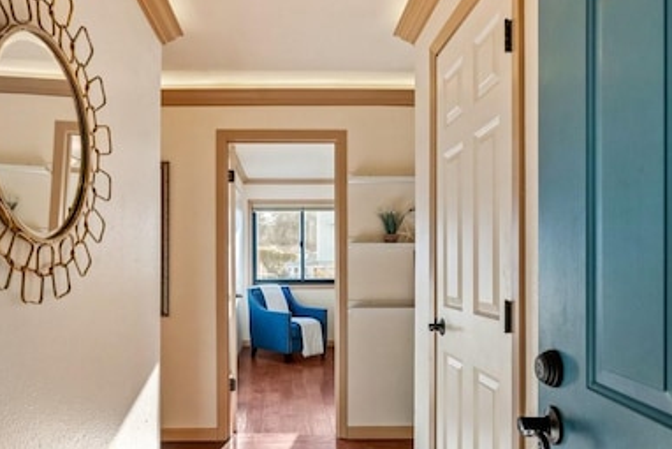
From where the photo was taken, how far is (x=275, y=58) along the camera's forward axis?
3.08m

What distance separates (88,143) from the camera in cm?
148

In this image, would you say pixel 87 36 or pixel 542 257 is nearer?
pixel 542 257

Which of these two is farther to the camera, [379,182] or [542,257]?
[379,182]

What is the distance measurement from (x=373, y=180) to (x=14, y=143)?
8.53ft

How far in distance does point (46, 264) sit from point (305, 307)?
5.76 m

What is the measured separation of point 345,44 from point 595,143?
7.62 feet

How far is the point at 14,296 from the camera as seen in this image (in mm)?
1079

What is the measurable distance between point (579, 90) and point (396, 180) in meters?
2.66

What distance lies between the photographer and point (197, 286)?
3.33m

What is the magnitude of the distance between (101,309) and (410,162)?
247cm

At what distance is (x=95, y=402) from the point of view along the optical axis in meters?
1.51

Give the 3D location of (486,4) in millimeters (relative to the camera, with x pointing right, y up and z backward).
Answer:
(475, 702, -1722)

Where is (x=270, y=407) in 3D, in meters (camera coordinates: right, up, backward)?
(-0.57, -1.55, -4.04)

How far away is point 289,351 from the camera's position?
588cm

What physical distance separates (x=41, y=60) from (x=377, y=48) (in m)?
2.08

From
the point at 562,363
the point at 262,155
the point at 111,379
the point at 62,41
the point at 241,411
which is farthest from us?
the point at 262,155

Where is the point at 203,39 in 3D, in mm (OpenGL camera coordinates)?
(-747, 1011, -2780)

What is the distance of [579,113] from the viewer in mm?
840

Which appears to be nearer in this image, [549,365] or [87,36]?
[549,365]

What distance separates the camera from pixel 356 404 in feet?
10.9

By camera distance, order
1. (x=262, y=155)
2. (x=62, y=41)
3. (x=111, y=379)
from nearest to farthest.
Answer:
(x=62, y=41) < (x=111, y=379) < (x=262, y=155)

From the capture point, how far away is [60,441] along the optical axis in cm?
126
